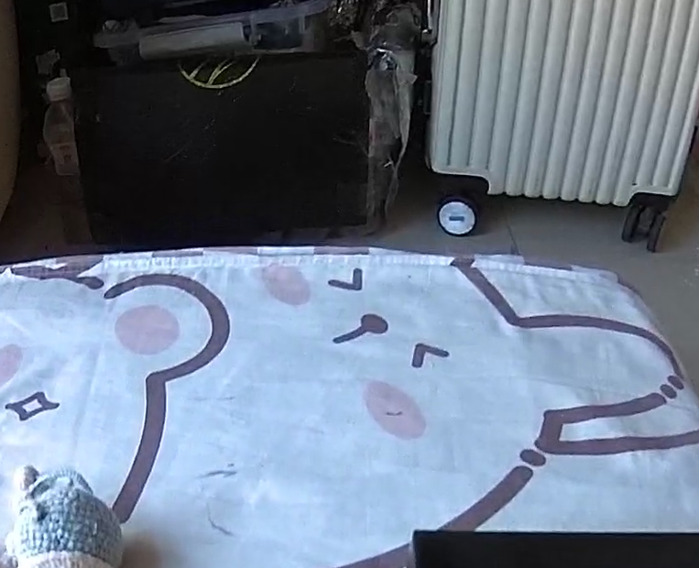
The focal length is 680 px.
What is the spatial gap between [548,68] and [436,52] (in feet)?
0.445

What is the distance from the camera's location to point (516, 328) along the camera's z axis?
1.479 ft

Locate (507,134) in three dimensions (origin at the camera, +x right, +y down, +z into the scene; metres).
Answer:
(0.195, -0.193, 0.831)

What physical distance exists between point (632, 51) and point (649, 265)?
0.939 feet

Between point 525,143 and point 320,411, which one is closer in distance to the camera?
point 320,411

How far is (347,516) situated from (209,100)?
0.556 metres

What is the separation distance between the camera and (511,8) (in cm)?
73.8

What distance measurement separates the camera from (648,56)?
75.5cm

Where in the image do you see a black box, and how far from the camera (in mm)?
(617,555), 245 mm

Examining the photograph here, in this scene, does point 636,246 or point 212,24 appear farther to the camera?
point 636,246

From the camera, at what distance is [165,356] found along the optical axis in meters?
0.423

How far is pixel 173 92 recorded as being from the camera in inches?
29.16

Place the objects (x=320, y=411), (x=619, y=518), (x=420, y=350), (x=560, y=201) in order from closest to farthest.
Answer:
(x=619, y=518), (x=320, y=411), (x=420, y=350), (x=560, y=201)

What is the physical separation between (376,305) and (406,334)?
3.4cm

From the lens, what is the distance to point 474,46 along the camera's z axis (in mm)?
768

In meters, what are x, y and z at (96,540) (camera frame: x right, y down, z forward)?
(-0.111, 0.107, 0.266)

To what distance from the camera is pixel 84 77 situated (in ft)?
2.461

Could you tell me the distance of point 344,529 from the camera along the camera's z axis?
316 millimetres
